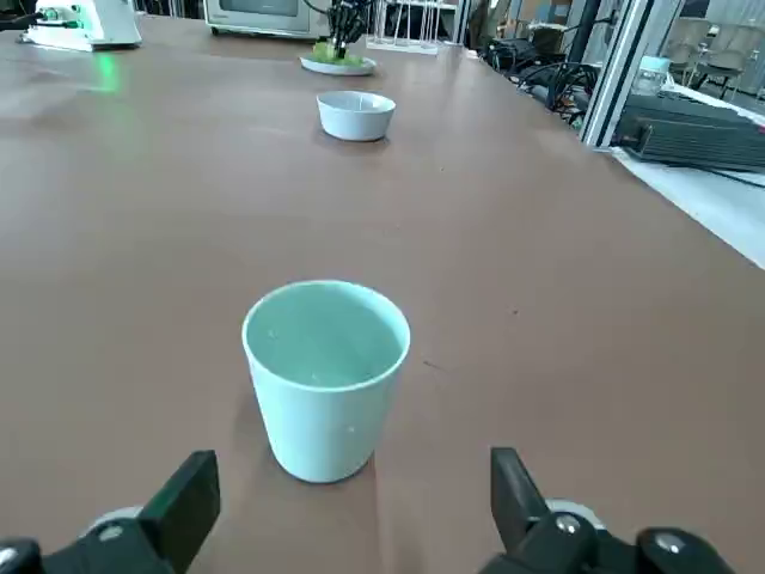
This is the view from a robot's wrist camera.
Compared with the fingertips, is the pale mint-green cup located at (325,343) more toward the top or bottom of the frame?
The pale mint-green cup located at (325,343) is nearer the top of the frame than the fingertips.
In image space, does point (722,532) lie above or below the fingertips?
In the photo, point (722,532) is below the fingertips.
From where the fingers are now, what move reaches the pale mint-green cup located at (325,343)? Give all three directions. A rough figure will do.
0.02 m left, 0.01 m up and 0.11 m forward, gripper frame.
